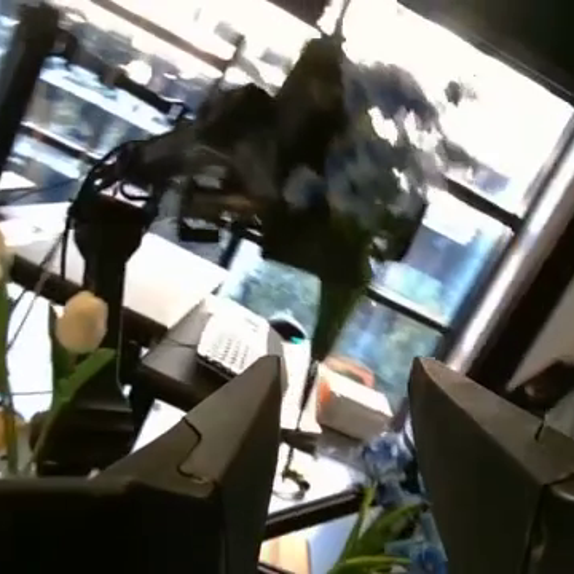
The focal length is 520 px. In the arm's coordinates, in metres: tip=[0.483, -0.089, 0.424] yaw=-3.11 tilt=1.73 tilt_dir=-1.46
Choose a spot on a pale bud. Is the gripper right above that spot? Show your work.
Pale bud: at (80, 327)
Going straight down, the gripper lands: below the image
Error right in the image ≈ -0.126 m
Error up in the image ≈ 0.250 m
Image right, in the arm's axes = (cos(yaw), sin(yaw)) = (cos(-3.11), sin(-3.11)) = (-1.000, -0.032)
Image up, in the arm's axes = (-sin(yaw), cos(yaw)) = (0.032, -1.000)
Move = error right × image right + error up × image up = -0.126 × (-1.000, -0.032) + 0.250 × (0.032, -1.000) = (0.134, -0.246) m
New position = tip + move = (0.483, -0.089) + (0.134, -0.246) = (0.617, -0.335) m
Length of the move = √(0.134² + (-0.246)²) = 0.280 m
Lined up (within 0.02 m)? 0.280 ≥ 0.02, so no
